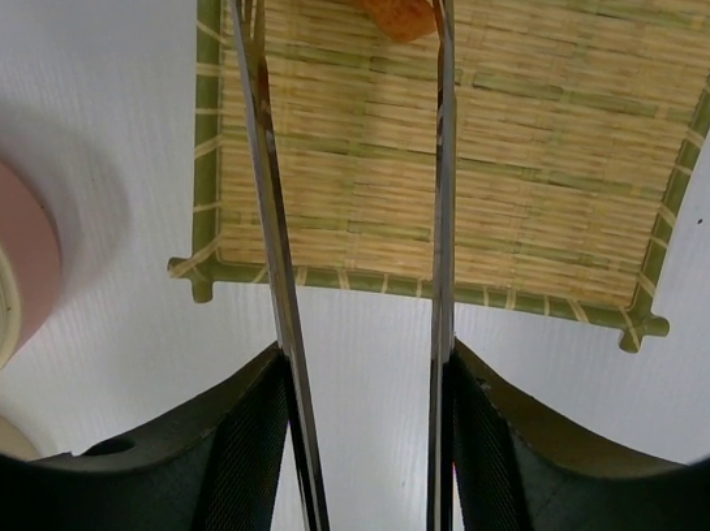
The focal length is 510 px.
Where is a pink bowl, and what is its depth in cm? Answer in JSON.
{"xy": [12, 240], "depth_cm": 19.9}
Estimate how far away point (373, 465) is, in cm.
30.0
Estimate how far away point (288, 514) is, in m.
0.32
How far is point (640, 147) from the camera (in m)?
0.22
